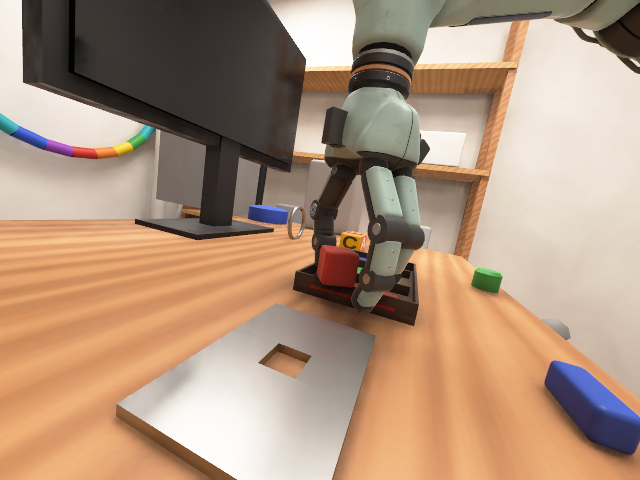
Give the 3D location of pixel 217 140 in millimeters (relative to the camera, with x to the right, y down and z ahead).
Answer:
(-213, -207, 521)

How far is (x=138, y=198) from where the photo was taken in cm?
206.6

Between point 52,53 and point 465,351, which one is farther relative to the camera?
point 52,53

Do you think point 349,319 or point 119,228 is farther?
point 119,228

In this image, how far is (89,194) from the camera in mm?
1751

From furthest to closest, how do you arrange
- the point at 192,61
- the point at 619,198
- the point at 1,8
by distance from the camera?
the point at 619,198 > the point at 1,8 > the point at 192,61

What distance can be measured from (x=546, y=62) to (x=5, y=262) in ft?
7.981

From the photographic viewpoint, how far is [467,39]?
5.539ft

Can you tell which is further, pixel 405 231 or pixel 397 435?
pixel 405 231

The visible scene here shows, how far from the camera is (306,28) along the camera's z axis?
2062mm

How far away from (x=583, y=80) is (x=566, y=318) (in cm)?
147.8

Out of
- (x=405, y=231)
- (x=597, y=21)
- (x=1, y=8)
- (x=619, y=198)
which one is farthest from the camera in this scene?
(x=619, y=198)

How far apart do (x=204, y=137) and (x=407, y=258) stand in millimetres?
458

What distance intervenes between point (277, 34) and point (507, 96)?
1427 mm

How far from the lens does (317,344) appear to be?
0.171 metres

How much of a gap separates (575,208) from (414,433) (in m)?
2.147

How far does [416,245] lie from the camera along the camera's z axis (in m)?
0.217

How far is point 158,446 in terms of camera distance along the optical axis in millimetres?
96

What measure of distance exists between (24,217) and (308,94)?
6.810ft

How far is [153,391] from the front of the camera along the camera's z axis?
0.369ft

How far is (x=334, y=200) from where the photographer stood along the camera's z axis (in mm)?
302

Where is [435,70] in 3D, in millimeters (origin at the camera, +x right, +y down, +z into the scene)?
(695, -1020, 1505)

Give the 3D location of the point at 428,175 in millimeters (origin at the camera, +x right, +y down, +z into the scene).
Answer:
(761, -452, 1755)
